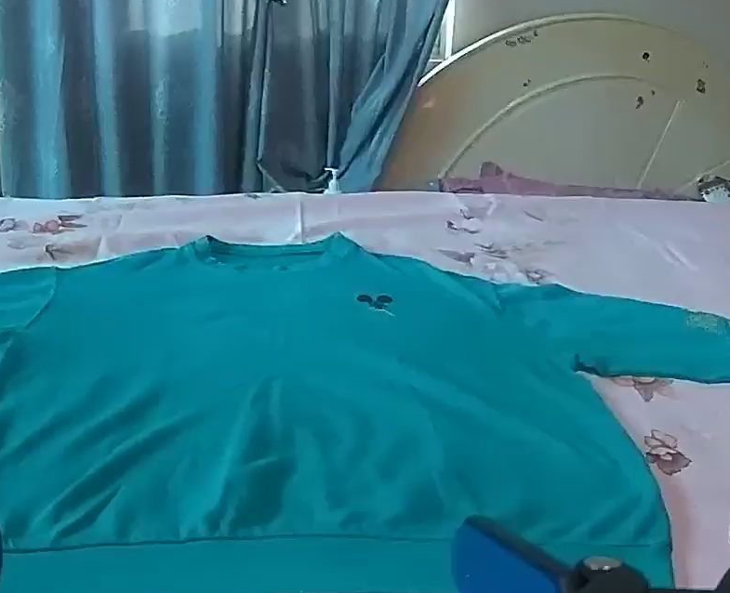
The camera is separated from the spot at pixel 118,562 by 13 in.
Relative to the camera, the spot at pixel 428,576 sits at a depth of 14 in.
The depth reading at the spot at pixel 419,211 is 39 in.
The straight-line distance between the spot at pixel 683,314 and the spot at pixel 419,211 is 16 in.
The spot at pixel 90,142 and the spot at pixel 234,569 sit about 70 in from each other.
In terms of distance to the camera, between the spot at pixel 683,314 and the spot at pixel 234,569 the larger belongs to the spot at pixel 683,314.
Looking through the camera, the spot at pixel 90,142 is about 74 in away.
